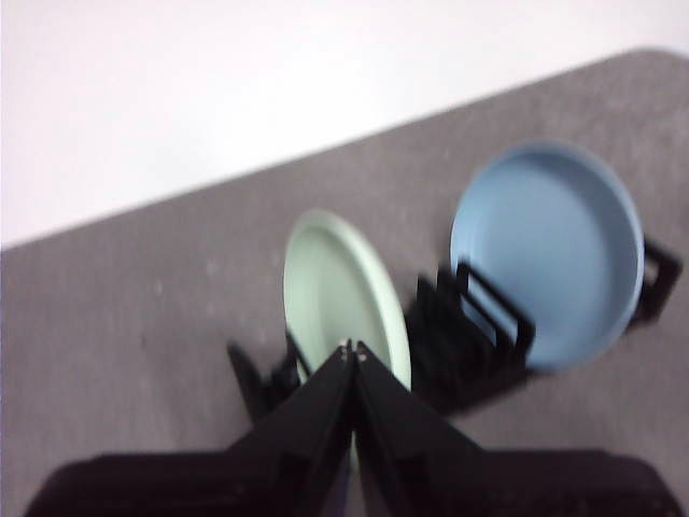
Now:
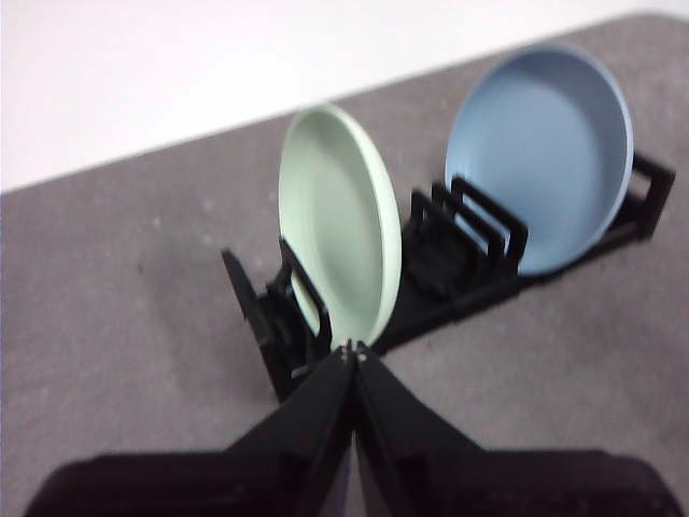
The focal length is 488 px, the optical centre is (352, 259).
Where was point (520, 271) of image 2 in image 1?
[528, 365]
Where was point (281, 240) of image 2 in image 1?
[287, 333]
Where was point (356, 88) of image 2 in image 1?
[359, 133]
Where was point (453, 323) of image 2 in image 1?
[460, 415]
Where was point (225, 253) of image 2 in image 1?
[231, 347]
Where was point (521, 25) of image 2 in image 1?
[524, 66]
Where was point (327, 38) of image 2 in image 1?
[330, 87]
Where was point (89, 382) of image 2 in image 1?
hidden
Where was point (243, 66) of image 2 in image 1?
[246, 117]
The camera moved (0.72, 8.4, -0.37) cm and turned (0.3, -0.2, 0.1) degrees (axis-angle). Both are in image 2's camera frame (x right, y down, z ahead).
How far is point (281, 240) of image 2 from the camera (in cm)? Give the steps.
Same point in image 1: (287, 333)
Lens distortion: small
Corrected for the turn = (287, 333) rotated by (-0.3, 0.2, -0.1) degrees = (289, 336)
Shift in y = 336 - 240 = 96 px
Pixels from centre = 336 - 259 = 77 px
Depth = (focal length * move down - pixels from centre * move ahead) / shift = (488 * 8.4 - 77 * (-0.37)) / 96 = (4099.2 - (-28.49)) / 96 = 4127.69 / 96 = 43.0 cm
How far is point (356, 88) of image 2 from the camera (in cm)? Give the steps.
Same point in image 1: (359, 133)
Lens distortion: small
Corrected for the turn = (359, 133) rotated by (-0.3, 0.2, -0.1) degrees = (360, 136)
Shift in y = 136 - 88 = 48 px
Pixels from centre = 136 - 259 = -123 px
Depth = (focal length * move down - pixels from centre * move ahead) / shift = (488 * 8.4 - (-123) * (-0.37)) / 48 = (4099.2 - 45.51) / 48 = 4053.69 / 48 = 84.5 cm
